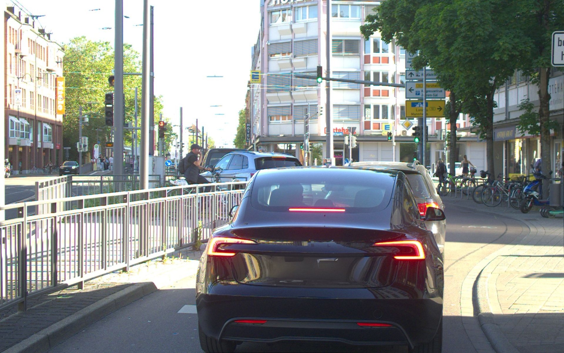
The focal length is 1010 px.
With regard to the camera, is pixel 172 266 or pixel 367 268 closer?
pixel 367 268

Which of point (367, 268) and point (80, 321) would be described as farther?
point (80, 321)

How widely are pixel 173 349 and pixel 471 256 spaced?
27.2 feet

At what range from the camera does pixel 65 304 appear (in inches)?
372

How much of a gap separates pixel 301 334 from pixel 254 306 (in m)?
0.39

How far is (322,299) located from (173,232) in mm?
6583

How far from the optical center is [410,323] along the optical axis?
681 centimetres

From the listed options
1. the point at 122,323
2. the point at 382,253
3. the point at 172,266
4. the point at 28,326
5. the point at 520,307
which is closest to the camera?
the point at 382,253

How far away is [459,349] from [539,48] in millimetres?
20672

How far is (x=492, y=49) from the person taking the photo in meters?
27.8

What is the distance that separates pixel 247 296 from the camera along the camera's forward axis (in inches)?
274

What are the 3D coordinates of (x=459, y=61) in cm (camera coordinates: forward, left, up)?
(2998, -533, 330)

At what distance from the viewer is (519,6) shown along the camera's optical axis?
2856 cm

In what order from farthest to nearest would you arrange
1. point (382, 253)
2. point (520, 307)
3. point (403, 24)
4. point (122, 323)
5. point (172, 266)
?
point (403, 24), point (172, 266), point (520, 307), point (122, 323), point (382, 253)

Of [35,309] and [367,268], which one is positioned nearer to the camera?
[367,268]

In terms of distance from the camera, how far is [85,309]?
936 cm

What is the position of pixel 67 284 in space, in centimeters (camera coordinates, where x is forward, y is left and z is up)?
(983, 208, -108)

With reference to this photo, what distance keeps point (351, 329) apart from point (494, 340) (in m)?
2.34

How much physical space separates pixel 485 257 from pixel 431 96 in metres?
34.1

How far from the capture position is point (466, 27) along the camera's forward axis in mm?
27940

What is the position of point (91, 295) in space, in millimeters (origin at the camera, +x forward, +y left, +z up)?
(10173, 1904, -1230)

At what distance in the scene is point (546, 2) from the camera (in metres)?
27.8

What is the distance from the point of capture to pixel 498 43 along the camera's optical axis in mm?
27829
